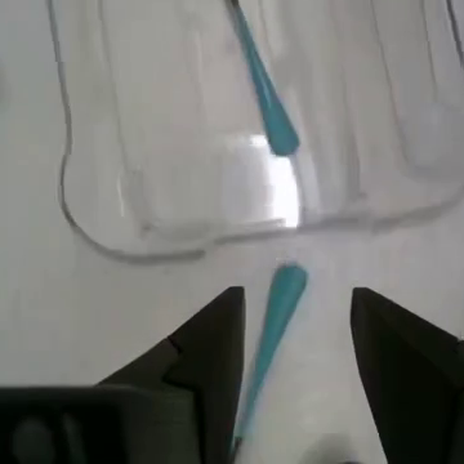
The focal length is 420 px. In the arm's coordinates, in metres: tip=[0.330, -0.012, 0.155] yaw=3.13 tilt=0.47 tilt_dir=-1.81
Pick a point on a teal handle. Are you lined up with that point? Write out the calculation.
Teal handle: pixel (275, 309)
Going straight down, the gripper lands at: (247, 288)
Error right in the picture ≈ 0.018 m
Error up in the picture ≈ -0.014 m
Picture right, in the arm's axes = (cos(yaw), sin(yaw)) = (cos(3.13), sin(3.13)) = (-1.000, 0.012)
Picture up, in the arm's axes = (-sin(yaw), cos(yaw)) = (-0.012, -1.000)
Move = error right × picture right + error up × picture up = 0.018 × (-1.000, 0.012) + (-0.014) × (-0.012, -1.000) = (-0.018, 0.014) m
Goal = tip + move = (0.330, -0.012) + (-0.018, 0.014) = (0.312, 0.002) m
Length of the move = √((-0.018)² + 0.014²) = 0.023 m
Lined up (within 0.02 m)? 0.023 ≥ 0.02, so no
